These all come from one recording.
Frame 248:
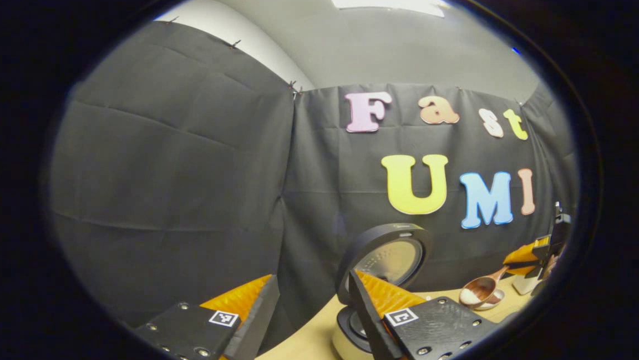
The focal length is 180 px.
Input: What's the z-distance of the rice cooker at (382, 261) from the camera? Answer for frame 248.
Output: approximately 364mm
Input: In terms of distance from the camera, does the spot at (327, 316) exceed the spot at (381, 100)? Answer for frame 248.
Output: no
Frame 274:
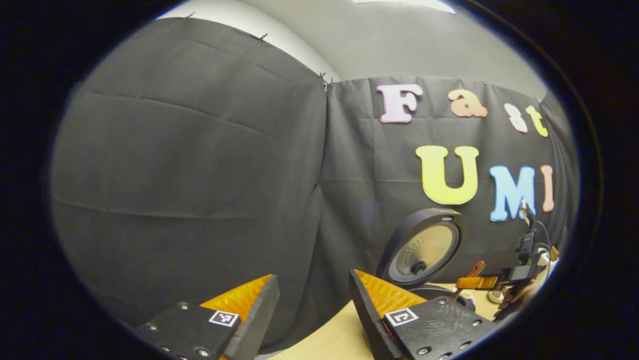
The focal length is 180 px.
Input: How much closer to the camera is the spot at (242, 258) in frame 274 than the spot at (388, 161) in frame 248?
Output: 274mm
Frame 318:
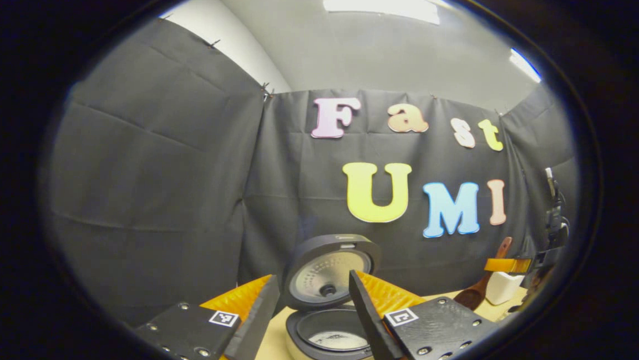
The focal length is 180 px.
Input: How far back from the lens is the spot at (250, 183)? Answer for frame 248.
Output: approximately 825mm
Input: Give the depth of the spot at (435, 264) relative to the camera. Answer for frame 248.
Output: approximately 649mm
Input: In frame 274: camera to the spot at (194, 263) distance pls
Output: approximately 441mm
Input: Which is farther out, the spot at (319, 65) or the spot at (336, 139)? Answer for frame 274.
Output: the spot at (319, 65)
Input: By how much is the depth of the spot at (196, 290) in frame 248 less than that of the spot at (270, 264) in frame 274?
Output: 270mm
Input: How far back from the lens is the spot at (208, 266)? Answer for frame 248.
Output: approximately 532mm
